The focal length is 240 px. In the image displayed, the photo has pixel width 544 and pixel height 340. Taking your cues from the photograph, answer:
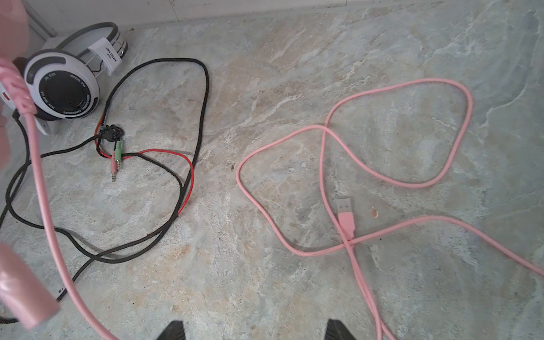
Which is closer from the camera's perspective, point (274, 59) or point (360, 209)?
point (360, 209)

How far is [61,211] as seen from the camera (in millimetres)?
345

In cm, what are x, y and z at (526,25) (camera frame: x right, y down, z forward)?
(29.7, -15.7, 33.1)

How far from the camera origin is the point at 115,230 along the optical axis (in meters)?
0.311

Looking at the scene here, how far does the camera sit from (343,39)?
0.382 meters

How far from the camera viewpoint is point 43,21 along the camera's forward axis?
1.987 feet

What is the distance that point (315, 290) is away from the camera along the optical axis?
237 millimetres

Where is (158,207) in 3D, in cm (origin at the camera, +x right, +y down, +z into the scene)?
(-15.6, 4.8, 31.4)

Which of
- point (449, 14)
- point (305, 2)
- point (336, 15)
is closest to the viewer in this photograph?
point (449, 14)

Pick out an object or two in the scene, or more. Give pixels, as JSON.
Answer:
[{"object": "pink cable", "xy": [398, 181]}, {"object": "microphone boom", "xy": [11, 289]}]

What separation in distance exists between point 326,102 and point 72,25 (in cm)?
67.2

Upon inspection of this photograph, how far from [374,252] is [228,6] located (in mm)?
476

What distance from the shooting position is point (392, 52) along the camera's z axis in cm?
35.3

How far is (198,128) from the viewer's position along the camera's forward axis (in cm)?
36.2

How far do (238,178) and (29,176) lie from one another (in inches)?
15.52

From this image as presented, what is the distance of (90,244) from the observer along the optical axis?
12.18 inches

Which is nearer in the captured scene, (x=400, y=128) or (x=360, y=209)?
(x=360, y=209)

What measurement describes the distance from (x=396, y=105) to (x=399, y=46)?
9.2 centimetres
